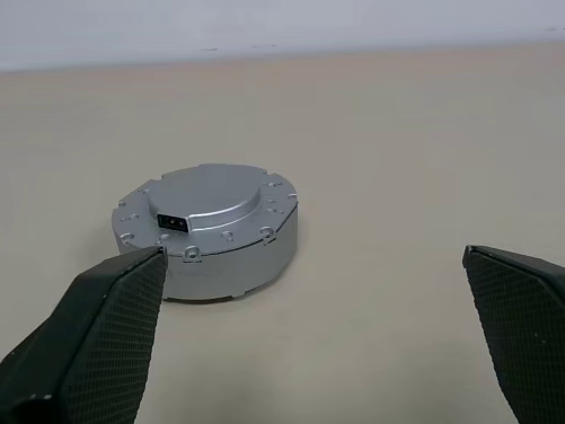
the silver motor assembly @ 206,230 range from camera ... 20.0cm
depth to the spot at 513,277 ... 8.0cm
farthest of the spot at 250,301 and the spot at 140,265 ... the spot at 250,301
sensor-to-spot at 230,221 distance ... 20.4cm
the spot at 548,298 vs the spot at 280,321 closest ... the spot at 548,298
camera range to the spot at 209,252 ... 18.9cm
